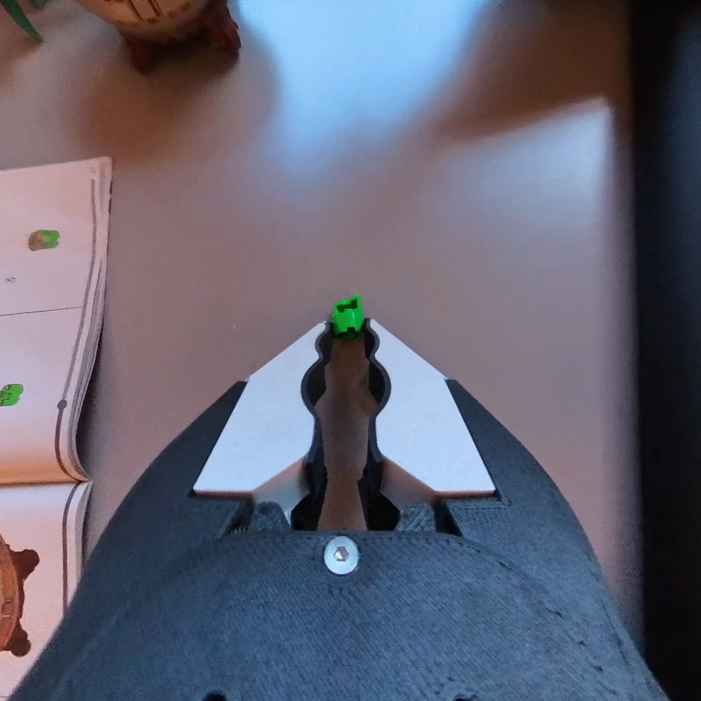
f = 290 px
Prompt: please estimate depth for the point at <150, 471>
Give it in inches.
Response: Approximately 2.7 inches.

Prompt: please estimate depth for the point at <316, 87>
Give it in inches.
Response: Approximately 7.1 inches.

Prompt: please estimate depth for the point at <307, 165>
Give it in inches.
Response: Approximately 6.8 inches.

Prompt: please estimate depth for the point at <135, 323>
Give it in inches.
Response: Approximately 6.6 inches.

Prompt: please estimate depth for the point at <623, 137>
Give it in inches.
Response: Approximately 6.3 inches.

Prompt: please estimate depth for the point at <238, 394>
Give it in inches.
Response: Approximately 3.5 inches.

